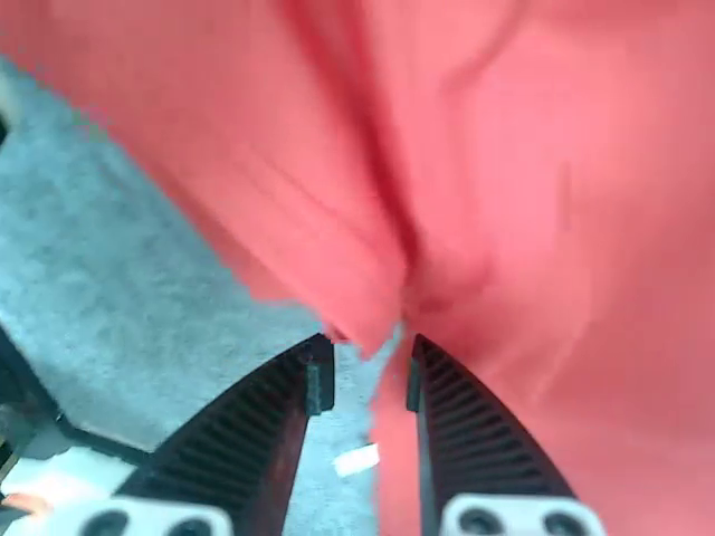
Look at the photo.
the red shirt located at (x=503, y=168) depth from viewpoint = 12.7 cm
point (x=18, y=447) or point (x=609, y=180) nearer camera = Point (x=609, y=180)
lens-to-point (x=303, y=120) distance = 12.5 cm
